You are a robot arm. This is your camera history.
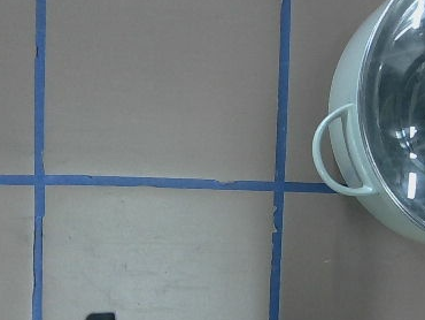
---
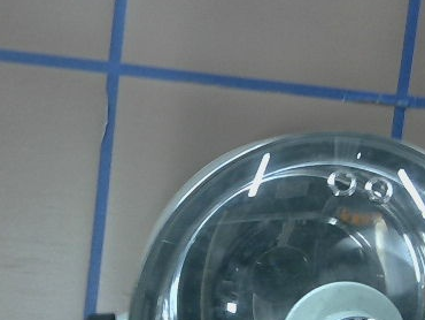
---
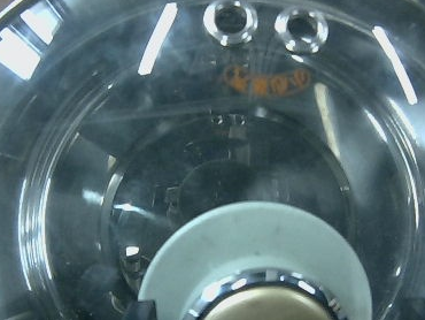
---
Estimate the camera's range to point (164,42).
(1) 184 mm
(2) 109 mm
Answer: 1
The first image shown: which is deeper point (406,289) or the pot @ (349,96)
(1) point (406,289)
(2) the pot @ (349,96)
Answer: 1
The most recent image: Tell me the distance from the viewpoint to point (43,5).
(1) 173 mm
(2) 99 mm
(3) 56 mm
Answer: 1
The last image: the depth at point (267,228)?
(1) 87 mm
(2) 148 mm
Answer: 2
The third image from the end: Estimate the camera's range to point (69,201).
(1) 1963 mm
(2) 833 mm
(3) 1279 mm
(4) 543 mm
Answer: 4
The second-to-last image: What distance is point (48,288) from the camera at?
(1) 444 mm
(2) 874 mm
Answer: 1
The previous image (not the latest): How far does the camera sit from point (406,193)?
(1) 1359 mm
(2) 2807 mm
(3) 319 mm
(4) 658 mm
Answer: 3
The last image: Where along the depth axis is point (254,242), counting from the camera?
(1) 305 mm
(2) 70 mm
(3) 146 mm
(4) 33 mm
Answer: 3
